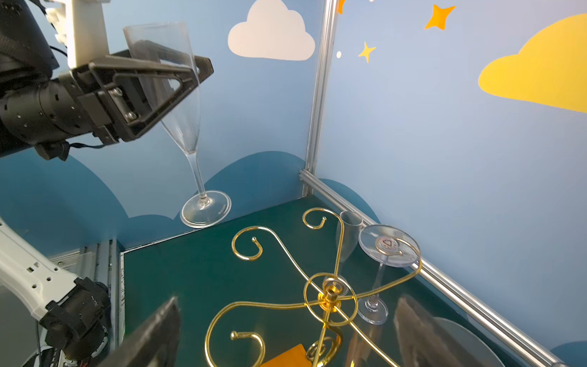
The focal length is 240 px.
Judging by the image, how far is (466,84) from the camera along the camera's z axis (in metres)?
0.53

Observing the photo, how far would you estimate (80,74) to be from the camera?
0.20 meters

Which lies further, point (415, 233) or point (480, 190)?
point (415, 233)

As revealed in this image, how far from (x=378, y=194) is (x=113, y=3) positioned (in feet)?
2.76

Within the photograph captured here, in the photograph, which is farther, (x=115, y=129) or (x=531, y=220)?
(x=531, y=220)

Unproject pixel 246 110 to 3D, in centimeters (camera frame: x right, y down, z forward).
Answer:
(-15.8, -23.3, 78.7)

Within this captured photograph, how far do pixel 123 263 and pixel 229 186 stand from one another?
1.246 feet

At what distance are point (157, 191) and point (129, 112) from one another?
605mm

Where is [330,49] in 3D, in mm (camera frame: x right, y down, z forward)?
(130, -443, 829)

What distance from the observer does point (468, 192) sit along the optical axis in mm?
574

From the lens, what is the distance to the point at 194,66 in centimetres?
22.2

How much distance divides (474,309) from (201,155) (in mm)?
824

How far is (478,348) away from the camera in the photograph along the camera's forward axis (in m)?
0.22

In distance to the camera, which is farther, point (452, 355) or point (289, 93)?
point (289, 93)

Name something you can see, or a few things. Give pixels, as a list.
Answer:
- clear wine glass [180, 126]

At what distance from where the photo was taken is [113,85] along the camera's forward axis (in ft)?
0.63

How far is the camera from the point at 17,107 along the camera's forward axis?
0.715 ft

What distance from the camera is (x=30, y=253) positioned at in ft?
1.27
